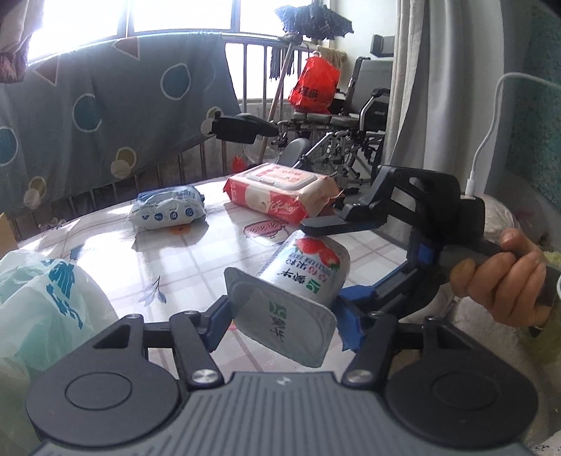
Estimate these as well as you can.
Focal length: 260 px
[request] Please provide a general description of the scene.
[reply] The photo shows an indoor room in which black gripper fingers extend toward a white container with red markings, above a light-coloured tabletop. A person's hand on the right holds another black device close to the same container. Packaged items rest further back on the table, and curtains and a window are visible in the background.
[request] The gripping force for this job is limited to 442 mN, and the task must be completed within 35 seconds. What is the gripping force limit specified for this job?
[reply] The gripping force limit is 442 mN.
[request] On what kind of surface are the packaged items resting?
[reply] A light-coloured tiled tabletop.
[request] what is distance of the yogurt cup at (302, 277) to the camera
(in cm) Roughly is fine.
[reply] 13
